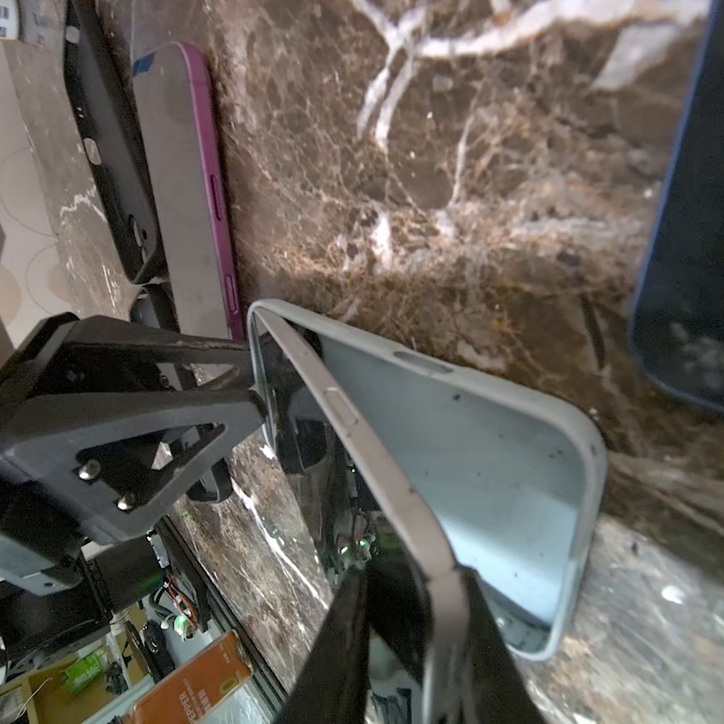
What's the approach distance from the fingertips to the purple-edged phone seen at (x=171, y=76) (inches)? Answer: 5.7 in.
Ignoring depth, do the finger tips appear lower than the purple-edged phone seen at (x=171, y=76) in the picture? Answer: Yes.
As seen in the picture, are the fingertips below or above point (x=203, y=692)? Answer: Above.
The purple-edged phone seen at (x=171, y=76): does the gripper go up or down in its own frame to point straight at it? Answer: Up.
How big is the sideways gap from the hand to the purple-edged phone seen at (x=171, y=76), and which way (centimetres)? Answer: Left: 9.9 cm.
